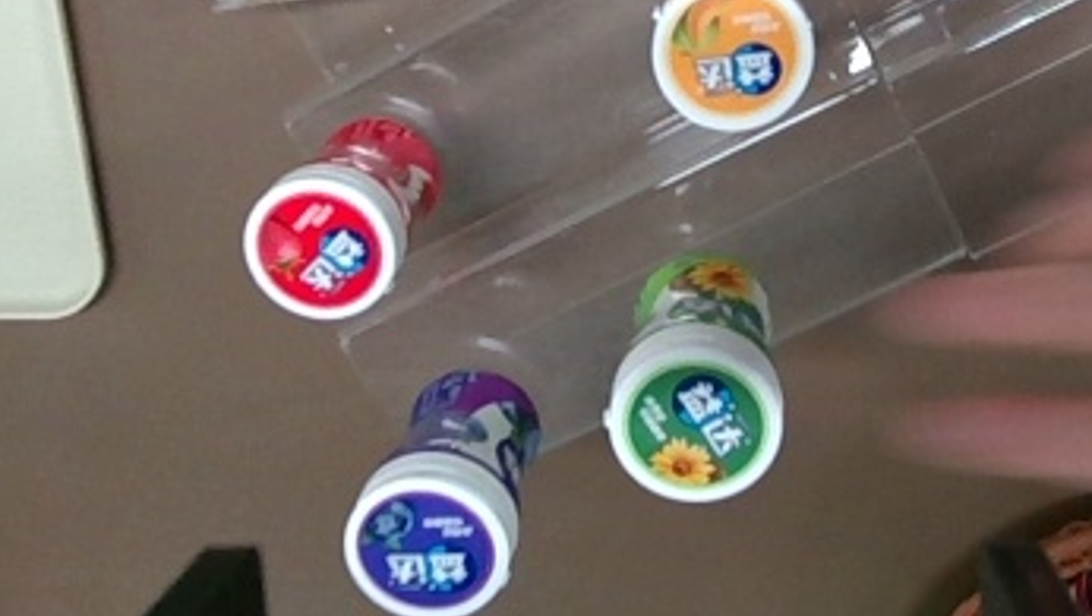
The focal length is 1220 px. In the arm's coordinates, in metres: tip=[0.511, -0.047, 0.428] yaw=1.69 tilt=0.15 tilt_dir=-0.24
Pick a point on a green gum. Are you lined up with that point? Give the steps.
Green gum: pixel (699, 402)
Spot straight below the gripper: (727, 80)
Gap right in the picture ≈ -0.007 m
Gap up in the picture ≈ -0.088 m
Picture right, in the arm's axes = (cos(yaw), sin(yaw)) = (cos(1.69), sin(1.69)) = (-0.119, 0.993)
Picture up, in the arm's axes = (-sin(yaw), cos(yaw)) = (-0.993, -0.119)
Move = gap right * picture right + gap up * picture up = -0.007 * (-0.119, 0.993) + (-0.088) * (-0.993, -0.119) = (0.088, 0.004) m
Target = tip + move = (0.511, -0.047) + (0.088, 0.004) = (0.599, -0.043) m
Distance to move = sqrt(0.088^2 + 0.004^2) = 0.088 m
Lined up (within 0.02 m)? 0.088 >= 0.02, so no
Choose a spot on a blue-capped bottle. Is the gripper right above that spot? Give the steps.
Blue-capped bottle: pixel (437, 529)
Spot straight below the gripper: (727, 80)
Gap right in the picture ≈ -0.092 m
Gap up in the picture ≈ -0.133 m
Picture right, in the arm's axes = (cos(yaw), sin(yaw)) = (cos(1.69), sin(1.69)) = (-0.119, 0.993)
Picture up, in the arm's axes = (-sin(yaw), cos(yaw)) = (-0.993, -0.119)
Move = gap right * picture right + gap up * picture up = -0.092 * (-0.119, 0.993) + (-0.133) * (-0.993, -0.119) = (0.143, -0.076) m
Target = tip + move = (0.511, -0.047) + (0.143, -0.076) = (0.654, -0.123) m
Distance to move = sqrt(0.143^2 + (-0.076)^2) = 0.162 m
Lined up (within 0.02 m)? 0.162 >= 0.02, so no
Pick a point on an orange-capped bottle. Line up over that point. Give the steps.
Orange-capped bottle: pixel (736, 55)
Spot straight below the gripper: (727, 80)
Gap right in the picture ≈ 0.004 m
Gap up in the picture ≈ 0.009 m
Picture right, in the arm's axes = (cos(yaw), sin(yaw)) = (cos(1.69), sin(1.69)) = (-0.119, 0.993)
Picture up, in the arm's axes = (-sin(yaw), cos(yaw)) = (-0.993, -0.119)
Move = gap right * picture right + gap up * picture up = 0.004 * (-0.119, 0.993) + 0.009 * (-0.993, -0.119) = (-0.009, 0.003) m
Target = tip + move = (0.511, -0.047) + (-0.009, 0.003) = (0.502, -0.044) m
Distance to move = sqrt((-0.009)^2 + 0.003^2) = 0.009 m
Already lined up (within 0.02 m)? 0.009 < 0.02, so yes
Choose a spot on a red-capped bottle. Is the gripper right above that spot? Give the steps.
Red-capped bottle: pixel (326, 235)
Spot straight below the gripper: (727, 80)
Gap right in the picture ≈ -0.143 m
Gap up in the picture ≈ -0.054 m
Picture right, in the arm's axes = (cos(yaw), sin(yaw)) = (cos(1.69), sin(1.69)) = (-0.119, 0.993)
Picture up, in the arm's axes = (-sin(yaw), cos(yaw)) = (-0.993, -0.119)
Move = gap right * picture right + gap up * picture up = -0.143 * (-0.119, 0.993) + (-0.054) * (-0.993, -0.119) = (0.071, -0.136) m
Target = tip + move = (0.511, -0.047) + (0.071, -0.136) = (0.582, -0.183) m
Distance to move = sqrt(0.071^2 + (-0.136)^2) = 0.153 m
Lined up (within 0.02 m)? 0.153 >= 0.02, so no
